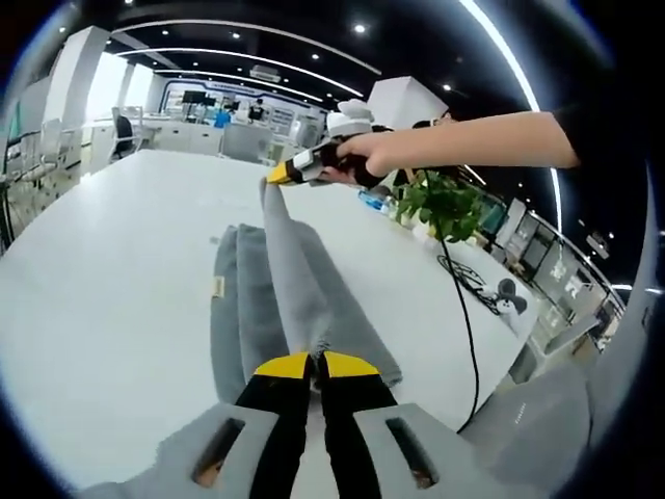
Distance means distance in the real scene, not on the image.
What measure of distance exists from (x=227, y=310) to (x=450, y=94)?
438.1 centimetres

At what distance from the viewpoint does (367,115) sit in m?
0.283

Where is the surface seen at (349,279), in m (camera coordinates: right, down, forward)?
(0.042, 0.047, 0.403)

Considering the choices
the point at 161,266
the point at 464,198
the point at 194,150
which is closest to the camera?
the point at 161,266

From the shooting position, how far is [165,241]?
0.954 ft

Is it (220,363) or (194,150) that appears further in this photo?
(194,150)

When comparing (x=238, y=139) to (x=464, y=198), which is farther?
(x=238, y=139)

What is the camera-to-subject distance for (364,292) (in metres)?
0.382

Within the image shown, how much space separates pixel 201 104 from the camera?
395.3cm

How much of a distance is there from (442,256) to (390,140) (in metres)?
0.669

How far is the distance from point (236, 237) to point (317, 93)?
6500 millimetres

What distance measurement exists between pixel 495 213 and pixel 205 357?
2.144 m

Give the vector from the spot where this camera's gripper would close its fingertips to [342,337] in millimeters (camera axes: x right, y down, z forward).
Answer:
(22, 53, 135)

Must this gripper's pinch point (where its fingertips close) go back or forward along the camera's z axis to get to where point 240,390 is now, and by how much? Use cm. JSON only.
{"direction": "forward", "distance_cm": 4.0}

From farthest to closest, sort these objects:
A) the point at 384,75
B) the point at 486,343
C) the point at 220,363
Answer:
1. the point at 384,75
2. the point at 486,343
3. the point at 220,363

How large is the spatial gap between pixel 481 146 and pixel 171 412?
0.397m

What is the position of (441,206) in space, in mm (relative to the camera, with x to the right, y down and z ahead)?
(409, -168, 699)

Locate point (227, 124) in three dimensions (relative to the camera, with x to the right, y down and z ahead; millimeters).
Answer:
(-1070, -1390, 1899)

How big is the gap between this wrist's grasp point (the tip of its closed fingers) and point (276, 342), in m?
0.121

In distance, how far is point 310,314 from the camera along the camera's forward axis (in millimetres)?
132

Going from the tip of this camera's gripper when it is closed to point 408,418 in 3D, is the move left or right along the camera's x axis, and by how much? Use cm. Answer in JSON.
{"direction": "right", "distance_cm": 2.8}

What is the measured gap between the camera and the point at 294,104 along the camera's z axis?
5171 millimetres

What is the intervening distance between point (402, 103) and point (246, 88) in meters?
4.424

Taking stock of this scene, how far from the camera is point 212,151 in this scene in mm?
2063

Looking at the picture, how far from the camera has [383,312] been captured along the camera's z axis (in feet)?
1.159

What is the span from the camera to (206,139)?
2.008m
